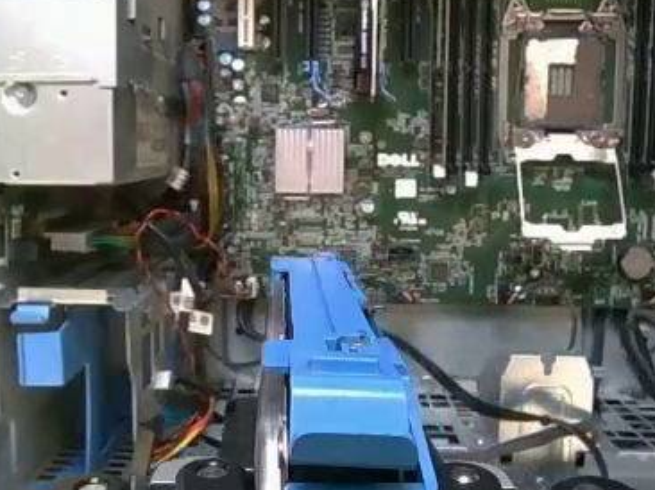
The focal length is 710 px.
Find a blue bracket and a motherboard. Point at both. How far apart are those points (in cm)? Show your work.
Blue bracket: at (362, 476), depth ≈ 9.9 cm
Motherboard: at (457, 29), depth ≈ 44.6 cm
Gap in the image plane ≈ 18.7 cm
Depth gap = 44.6 - 9.9 = 34.7 cm
Total distance = √(gap in the image plane² + depth gap²) = √(18.7² + 34.7²) = 39.4 cm
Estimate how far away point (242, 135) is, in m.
0.466
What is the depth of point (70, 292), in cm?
34.1
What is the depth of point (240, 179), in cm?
46.8
